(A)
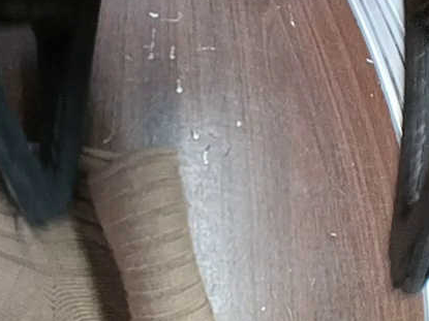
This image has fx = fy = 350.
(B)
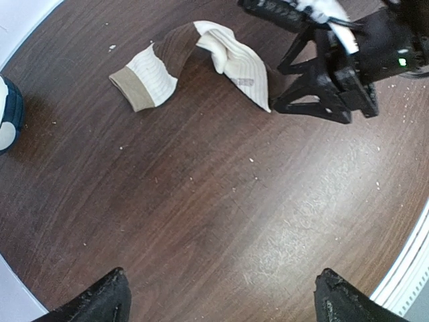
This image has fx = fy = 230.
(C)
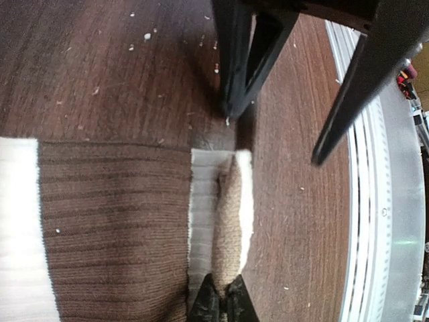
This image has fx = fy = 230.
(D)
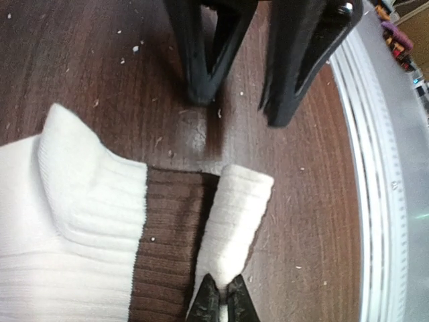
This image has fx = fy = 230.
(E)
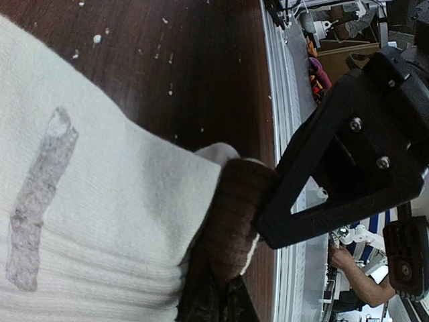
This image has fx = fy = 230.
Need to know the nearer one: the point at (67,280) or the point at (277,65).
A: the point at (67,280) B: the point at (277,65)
A
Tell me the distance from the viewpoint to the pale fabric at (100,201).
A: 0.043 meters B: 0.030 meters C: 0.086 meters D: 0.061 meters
D
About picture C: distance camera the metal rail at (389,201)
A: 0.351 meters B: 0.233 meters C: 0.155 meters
B
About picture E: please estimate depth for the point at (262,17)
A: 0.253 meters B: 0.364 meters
A
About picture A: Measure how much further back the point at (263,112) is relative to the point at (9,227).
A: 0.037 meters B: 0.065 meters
B
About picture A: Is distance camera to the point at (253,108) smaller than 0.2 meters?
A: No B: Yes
B
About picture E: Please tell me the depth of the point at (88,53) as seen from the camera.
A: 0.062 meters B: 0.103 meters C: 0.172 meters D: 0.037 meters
A
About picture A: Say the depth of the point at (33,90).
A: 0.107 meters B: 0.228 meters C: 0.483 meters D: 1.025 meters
A
